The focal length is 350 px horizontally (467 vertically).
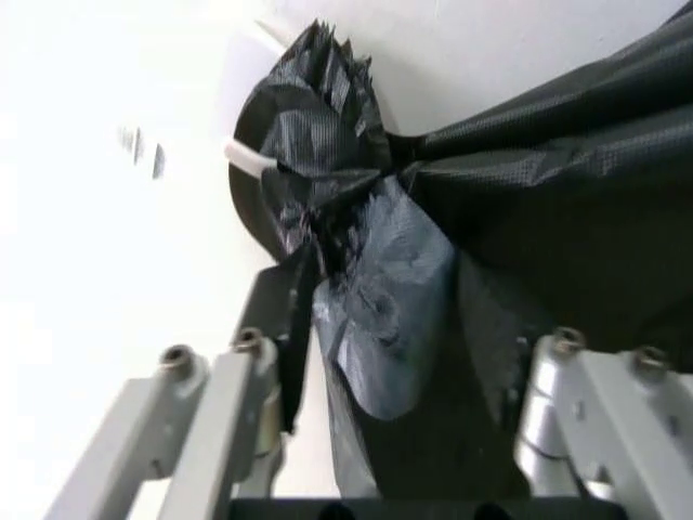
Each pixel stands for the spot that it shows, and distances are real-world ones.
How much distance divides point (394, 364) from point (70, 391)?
26.4cm

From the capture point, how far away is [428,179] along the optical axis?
12.2 centimetres

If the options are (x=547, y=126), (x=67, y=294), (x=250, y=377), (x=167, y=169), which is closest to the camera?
(x=250, y=377)

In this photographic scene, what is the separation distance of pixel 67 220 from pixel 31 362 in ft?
0.318

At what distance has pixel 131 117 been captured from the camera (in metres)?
0.183

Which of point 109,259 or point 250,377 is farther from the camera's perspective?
point 109,259

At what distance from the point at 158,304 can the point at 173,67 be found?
0.117 m

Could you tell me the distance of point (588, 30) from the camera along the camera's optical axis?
12.6 cm

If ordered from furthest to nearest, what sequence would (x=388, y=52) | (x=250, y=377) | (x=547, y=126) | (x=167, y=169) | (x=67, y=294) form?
(x=67, y=294) > (x=167, y=169) > (x=388, y=52) > (x=547, y=126) > (x=250, y=377)

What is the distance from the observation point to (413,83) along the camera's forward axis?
14.7 cm

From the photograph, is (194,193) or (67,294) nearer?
(194,193)

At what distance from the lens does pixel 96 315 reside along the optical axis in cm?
24.5

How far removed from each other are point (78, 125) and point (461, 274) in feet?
0.680

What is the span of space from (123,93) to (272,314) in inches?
5.65

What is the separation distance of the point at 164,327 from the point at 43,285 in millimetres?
88

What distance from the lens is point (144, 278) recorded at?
224mm

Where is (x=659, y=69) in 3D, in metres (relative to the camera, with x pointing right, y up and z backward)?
(0.095, 0.043, -0.104)

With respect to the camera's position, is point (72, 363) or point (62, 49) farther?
point (72, 363)

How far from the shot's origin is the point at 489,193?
0.381 ft

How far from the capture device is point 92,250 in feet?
0.735

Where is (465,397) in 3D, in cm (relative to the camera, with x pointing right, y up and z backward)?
(5.9, -4.8, -16.8)

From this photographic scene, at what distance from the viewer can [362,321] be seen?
12.0 centimetres

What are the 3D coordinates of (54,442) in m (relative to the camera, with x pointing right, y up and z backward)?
(-0.214, -0.100, -0.261)
